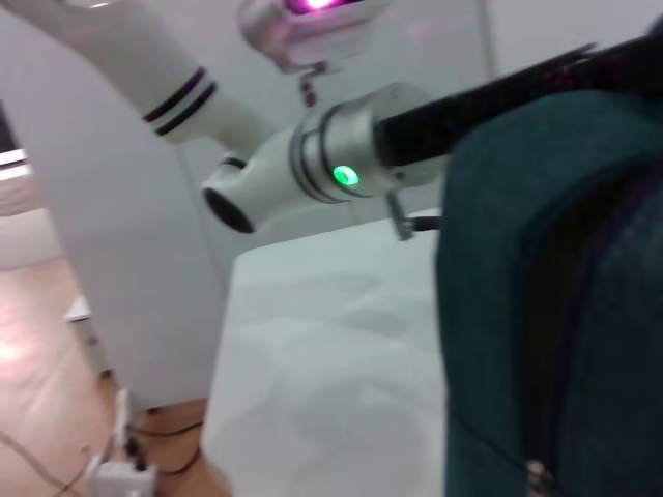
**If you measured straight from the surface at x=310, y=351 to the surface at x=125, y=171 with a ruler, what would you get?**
1.31 m

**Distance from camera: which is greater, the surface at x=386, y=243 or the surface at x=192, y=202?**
the surface at x=192, y=202

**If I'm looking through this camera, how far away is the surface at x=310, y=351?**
0.49 m

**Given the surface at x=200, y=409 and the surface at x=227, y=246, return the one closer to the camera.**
the surface at x=227, y=246

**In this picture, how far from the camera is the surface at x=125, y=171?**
1.65 m

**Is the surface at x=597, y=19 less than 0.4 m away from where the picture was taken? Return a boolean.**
false

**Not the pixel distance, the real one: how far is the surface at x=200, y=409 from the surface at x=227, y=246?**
0.62 m

